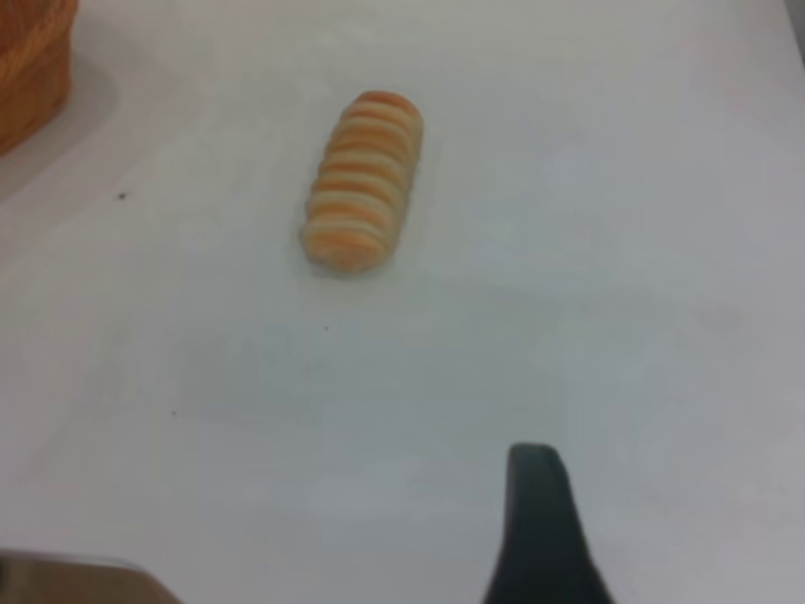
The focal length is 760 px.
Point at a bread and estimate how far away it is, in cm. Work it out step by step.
Position in the image: (362, 179)
Endpoints: (337, 270), (392, 92)
Apparent size = sqrt((392 - 337)**2 + (270 - 92)**2) = 186 px
Physical size ~ 13.2 cm
Distance = focal length * physical size / apparent size = 760 * 13.2 / 186 = 53.9 cm
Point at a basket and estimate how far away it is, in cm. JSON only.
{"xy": [32, 63], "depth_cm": 47.8}
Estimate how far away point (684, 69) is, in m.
0.609
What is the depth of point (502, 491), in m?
0.431
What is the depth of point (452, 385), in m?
0.465
